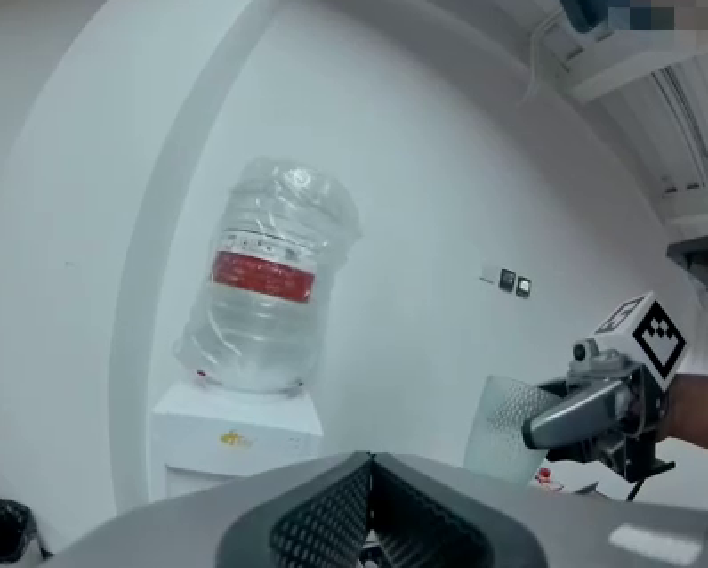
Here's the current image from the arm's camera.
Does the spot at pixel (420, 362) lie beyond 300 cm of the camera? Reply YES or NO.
NO
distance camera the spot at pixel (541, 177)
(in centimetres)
132.3 cm
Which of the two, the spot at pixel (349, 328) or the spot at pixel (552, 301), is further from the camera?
The spot at pixel (552, 301)
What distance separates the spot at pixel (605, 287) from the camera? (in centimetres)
145.4 cm
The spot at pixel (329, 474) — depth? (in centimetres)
7.4 cm
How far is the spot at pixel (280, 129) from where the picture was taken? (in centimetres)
94.5 cm
